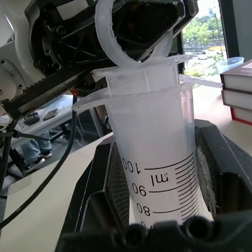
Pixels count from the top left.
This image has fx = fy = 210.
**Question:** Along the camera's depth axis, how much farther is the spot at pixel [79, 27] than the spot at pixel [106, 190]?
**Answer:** 0.038 m

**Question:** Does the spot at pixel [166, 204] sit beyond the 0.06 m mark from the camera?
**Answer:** yes

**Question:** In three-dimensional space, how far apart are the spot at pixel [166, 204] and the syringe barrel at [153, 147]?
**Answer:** 0.025 m

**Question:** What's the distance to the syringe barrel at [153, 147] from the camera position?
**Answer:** 0.074 m

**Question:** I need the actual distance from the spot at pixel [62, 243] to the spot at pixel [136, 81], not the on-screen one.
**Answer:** 0.053 m

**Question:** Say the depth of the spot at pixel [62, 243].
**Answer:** 0.056 m

